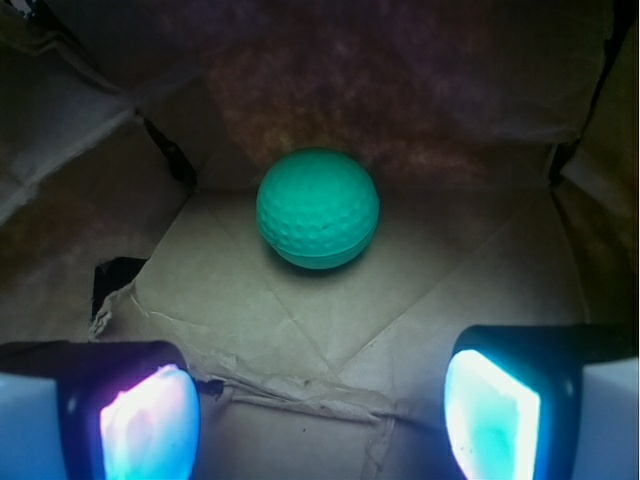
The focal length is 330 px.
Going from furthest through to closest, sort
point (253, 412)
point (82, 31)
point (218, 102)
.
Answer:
point (218, 102) > point (253, 412) > point (82, 31)

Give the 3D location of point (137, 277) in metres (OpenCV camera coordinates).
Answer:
(-0.064, 0.013, 0.125)

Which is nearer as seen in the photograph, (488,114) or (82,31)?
(82,31)

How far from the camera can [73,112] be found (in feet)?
0.269

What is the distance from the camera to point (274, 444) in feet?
0.299

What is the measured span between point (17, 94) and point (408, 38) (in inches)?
4.22

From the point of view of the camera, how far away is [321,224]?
0.094 m

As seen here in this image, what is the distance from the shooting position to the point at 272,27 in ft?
0.333

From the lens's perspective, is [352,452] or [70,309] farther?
[70,309]

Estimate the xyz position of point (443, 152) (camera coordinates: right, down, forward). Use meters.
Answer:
(0.053, -0.035, 0.124)

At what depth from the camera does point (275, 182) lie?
100 millimetres

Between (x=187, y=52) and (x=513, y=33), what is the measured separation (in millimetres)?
92

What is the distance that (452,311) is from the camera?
0.331 ft

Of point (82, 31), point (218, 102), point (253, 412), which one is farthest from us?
point (218, 102)

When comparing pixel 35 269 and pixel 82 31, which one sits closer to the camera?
pixel 82 31

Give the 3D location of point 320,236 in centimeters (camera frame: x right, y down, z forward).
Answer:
(0.5, -0.2, 9.6)

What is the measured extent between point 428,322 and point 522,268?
36 millimetres

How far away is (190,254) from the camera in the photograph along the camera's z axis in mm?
130

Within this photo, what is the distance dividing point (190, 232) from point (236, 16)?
8.1 cm

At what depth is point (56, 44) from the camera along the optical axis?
7.3 centimetres

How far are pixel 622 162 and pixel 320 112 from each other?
0.098m

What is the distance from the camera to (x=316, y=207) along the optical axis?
94 millimetres
